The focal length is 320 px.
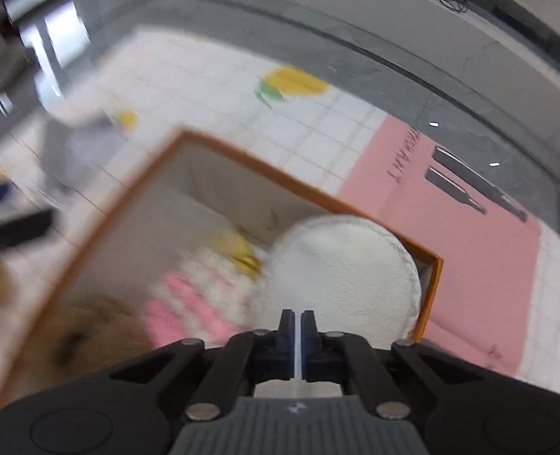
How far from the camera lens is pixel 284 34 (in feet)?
4.009

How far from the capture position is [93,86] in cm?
39.8

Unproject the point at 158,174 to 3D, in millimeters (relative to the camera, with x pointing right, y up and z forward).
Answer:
(-89, 39, 225)

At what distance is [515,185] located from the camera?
99.4cm

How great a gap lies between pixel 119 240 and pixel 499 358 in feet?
1.292

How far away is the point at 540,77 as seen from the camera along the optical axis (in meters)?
0.971

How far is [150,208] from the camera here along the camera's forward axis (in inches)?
9.13

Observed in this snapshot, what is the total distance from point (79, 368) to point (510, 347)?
425mm

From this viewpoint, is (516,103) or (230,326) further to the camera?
(516,103)

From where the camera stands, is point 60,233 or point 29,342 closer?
point 29,342

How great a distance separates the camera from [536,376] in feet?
0.899

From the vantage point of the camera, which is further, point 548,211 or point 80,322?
point 548,211

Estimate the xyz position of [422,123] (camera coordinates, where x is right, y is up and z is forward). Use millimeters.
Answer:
(511, 385, 1057)

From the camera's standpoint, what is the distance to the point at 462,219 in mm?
358

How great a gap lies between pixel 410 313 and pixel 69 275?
206 mm

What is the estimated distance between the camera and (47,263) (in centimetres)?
27.5

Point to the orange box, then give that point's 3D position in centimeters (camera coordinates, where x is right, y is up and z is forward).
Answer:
[101,226], at (-11.7, 0.2, 18.9)

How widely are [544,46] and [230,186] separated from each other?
178.0cm
